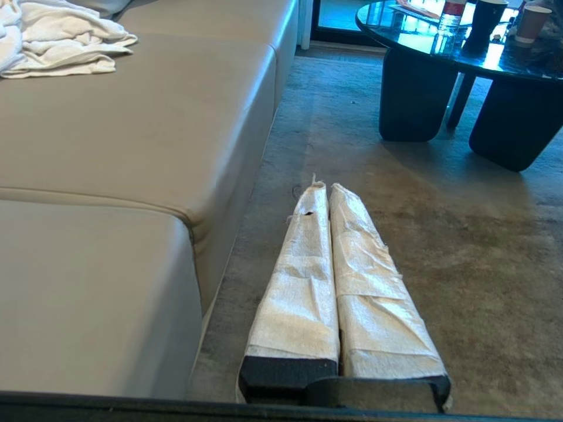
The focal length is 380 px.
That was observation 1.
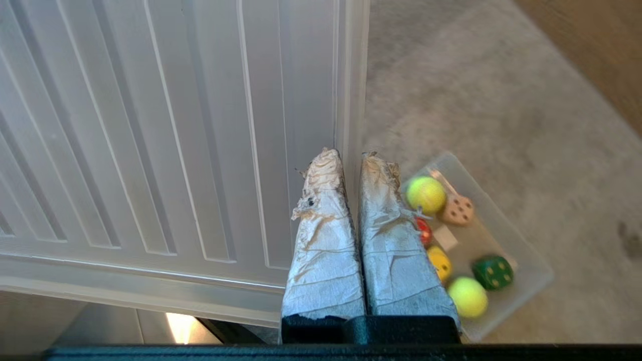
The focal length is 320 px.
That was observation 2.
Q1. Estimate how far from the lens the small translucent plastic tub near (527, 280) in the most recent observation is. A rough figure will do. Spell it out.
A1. sixty centimetres

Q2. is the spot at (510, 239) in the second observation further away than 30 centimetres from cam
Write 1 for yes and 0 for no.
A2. 1

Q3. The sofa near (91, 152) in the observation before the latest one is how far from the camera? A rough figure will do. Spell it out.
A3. fifty-nine centimetres

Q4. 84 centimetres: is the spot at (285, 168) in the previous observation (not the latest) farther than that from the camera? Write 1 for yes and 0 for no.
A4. 1

